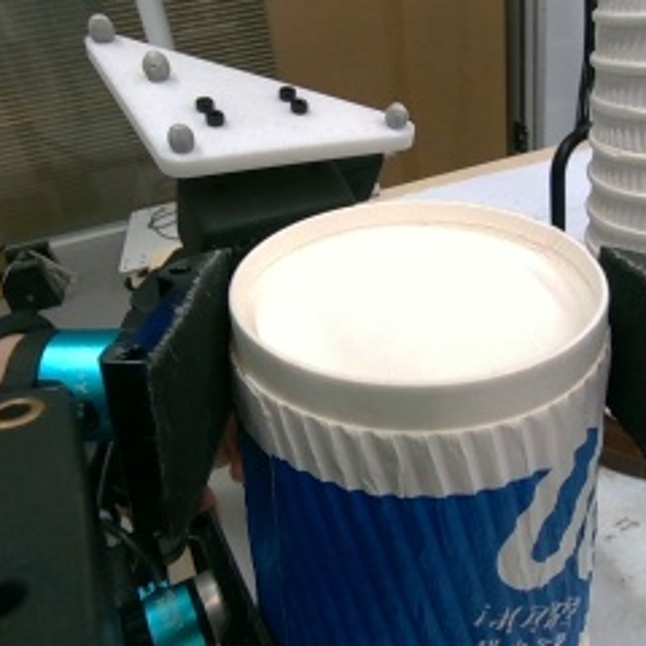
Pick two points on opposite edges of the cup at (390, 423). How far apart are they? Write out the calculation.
Physical size ~ 5.3 cm
Edge pixels: (246, 423), (601, 423)
Apparent size = 601 - 246 = 355 px
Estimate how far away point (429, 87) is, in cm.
184.6
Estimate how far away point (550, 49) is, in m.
1.80
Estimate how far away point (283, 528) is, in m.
0.09
